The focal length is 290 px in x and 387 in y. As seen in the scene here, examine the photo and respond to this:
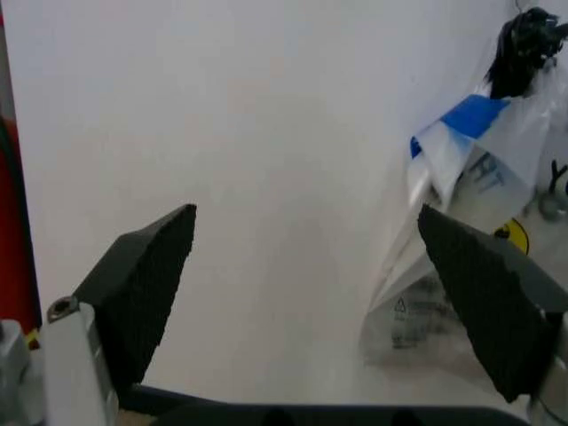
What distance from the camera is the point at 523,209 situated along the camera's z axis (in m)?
0.41

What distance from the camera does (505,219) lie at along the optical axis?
1.399 feet

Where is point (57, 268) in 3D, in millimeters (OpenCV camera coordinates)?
(-435, 77, 547)

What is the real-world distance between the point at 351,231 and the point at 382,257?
0.204 ft

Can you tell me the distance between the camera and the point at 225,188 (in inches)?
19.08

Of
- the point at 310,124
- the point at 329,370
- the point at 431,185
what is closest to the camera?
the point at 431,185

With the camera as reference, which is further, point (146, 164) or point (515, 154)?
point (146, 164)

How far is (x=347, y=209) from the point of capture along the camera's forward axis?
1.554 feet

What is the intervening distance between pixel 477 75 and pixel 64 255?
739 mm

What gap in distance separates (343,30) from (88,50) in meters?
0.40

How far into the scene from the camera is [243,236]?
499mm

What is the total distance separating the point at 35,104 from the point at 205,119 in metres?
0.30

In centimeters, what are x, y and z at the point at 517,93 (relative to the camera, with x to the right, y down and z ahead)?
(31.7, -12.3, 38.8)

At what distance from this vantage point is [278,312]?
1.715 feet

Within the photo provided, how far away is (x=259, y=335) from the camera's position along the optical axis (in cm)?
53.6

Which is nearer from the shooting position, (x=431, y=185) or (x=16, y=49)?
(x=431, y=185)

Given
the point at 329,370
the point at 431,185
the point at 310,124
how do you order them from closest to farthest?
the point at 431,185, the point at 310,124, the point at 329,370

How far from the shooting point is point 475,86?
1.381 ft

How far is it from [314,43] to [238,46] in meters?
0.12

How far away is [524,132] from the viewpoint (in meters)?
0.41

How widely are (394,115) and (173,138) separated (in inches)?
13.93

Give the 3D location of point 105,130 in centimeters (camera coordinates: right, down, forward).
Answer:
(-30.2, -10.7, 48.3)
